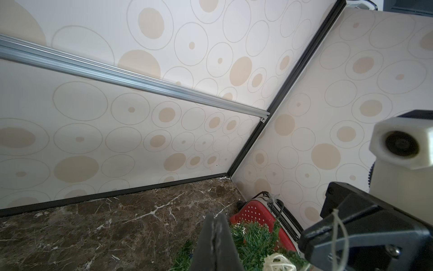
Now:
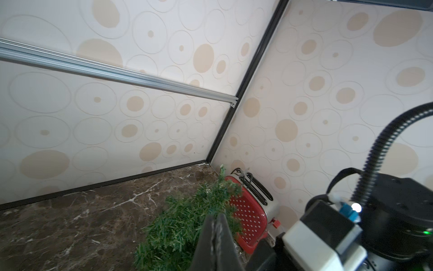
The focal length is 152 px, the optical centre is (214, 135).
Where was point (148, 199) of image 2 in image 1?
[169, 213]
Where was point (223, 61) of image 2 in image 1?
[260, 75]
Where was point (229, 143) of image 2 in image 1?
[254, 159]
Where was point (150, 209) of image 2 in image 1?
[170, 226]
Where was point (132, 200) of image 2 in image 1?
[153, 213]
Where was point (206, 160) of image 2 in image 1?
[227, 174]
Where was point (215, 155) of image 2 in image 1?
[237, 169]
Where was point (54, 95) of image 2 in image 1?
[92, 104]
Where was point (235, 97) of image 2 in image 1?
[267, 112]
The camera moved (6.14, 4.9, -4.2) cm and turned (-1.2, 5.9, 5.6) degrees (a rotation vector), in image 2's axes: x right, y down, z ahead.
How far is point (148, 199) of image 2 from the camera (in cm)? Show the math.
Same point in image 1: (169, 213)
Lens distortion: small, but non-square pixels can throw off triangulation
Estimated depth: about 62.5 cm
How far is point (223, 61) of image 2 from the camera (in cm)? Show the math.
Same point in image 1: (260, 75)
Lens distortion: small, but non-square pixels can throw off triangulation
Estimated depth: about 70.1 cm
